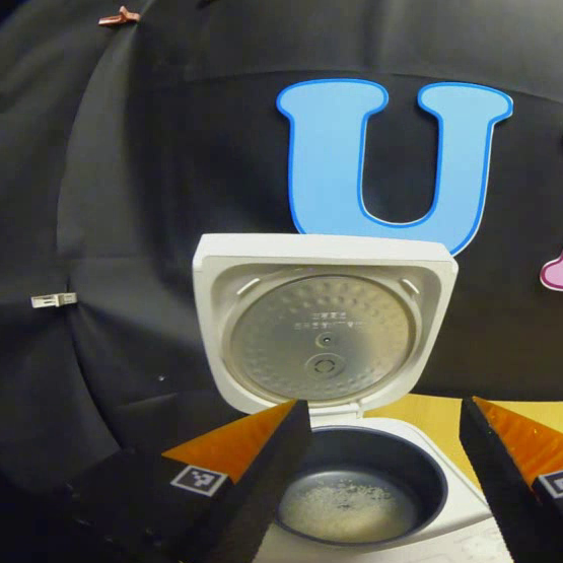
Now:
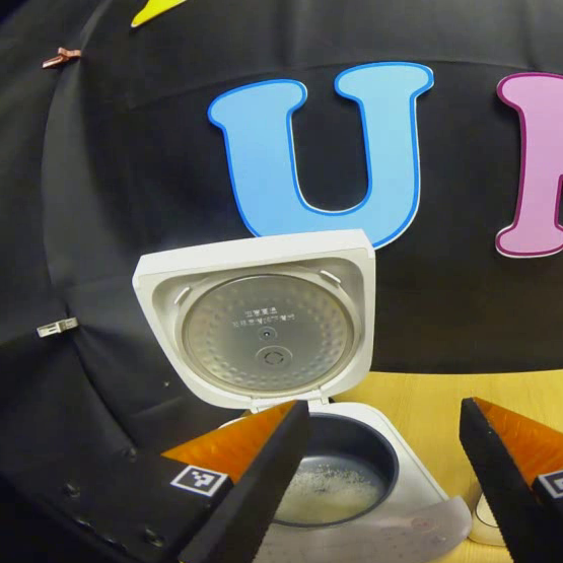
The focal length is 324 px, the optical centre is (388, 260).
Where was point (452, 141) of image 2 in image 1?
[520, 171]
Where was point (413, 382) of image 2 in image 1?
[427, 403]
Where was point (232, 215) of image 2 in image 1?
[281, 210]
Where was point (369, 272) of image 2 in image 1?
[448, 286]
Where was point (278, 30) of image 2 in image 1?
[364, 31]
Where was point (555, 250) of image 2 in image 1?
out of view
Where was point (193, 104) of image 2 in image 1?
[260, 89]
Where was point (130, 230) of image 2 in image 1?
[155, 209]
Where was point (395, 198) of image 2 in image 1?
[456, 218]
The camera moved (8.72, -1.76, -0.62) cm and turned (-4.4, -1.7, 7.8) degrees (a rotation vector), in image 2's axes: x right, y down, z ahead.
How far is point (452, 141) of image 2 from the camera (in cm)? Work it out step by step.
Same point in image 1: (520, 171)
Lens distortion: too large to triangulate
Depth ≈ 39.7 cm
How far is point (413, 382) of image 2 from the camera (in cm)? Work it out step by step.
Same point in image 1: (427, 403)
Lens distortion: too large to triangulate
Depth ≈ 64.1 cm
